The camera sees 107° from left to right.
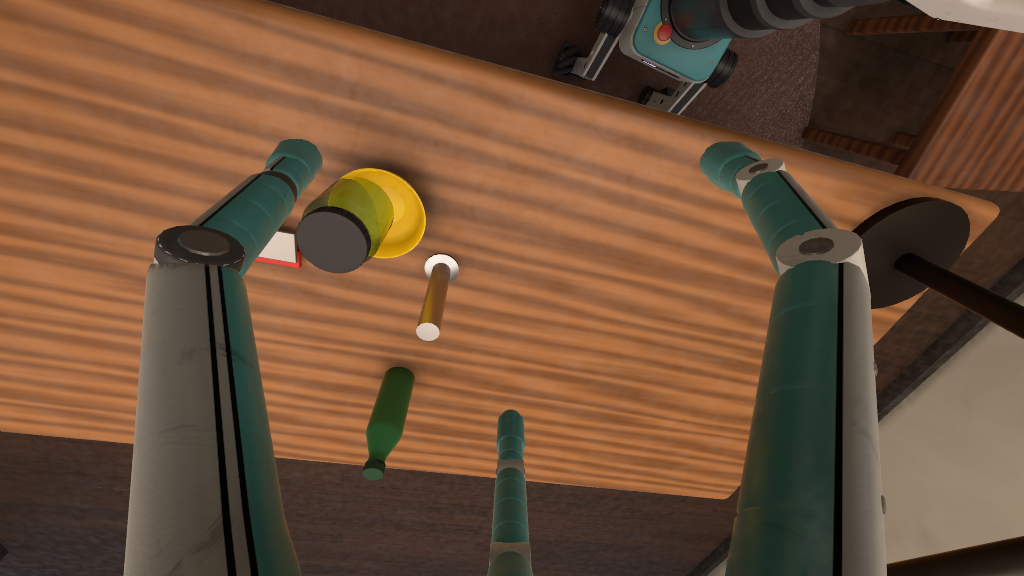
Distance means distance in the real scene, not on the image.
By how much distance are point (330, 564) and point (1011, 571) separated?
3787 mm

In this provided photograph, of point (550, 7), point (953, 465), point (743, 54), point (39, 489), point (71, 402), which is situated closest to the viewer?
point (71, 402)

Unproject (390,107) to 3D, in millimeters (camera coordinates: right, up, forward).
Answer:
(-170, 253, 531)

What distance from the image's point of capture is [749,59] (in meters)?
1.259

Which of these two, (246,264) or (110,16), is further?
(110,16)

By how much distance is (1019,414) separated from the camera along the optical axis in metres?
1.730

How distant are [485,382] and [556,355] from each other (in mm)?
167

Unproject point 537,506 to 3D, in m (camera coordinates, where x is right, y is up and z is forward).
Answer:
(0.181, -1.551, 2.691)

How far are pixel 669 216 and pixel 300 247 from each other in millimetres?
555

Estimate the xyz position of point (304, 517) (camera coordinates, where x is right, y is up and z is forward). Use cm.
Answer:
(-143.6, -158.8, 262.3)

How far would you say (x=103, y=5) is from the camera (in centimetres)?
45.8

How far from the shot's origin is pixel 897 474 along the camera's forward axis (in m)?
2.128

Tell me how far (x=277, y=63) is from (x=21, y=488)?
3564 millimetres

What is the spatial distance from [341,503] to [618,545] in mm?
2165

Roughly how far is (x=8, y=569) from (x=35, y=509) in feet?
3.363

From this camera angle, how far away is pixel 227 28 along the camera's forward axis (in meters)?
0.475

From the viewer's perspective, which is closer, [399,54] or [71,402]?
[399,54]

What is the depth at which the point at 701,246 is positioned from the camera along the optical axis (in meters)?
0.673

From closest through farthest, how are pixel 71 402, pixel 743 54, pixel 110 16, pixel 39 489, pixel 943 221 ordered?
pixel 110 16 < pixel 943 221 < pixel 71 402 < pixel 743 54 < pixel 39 489

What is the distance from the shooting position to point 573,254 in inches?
26.34

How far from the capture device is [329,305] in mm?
701

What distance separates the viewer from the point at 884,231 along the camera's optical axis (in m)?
0.647

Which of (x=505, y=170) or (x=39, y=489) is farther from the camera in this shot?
(x=39, y=489)
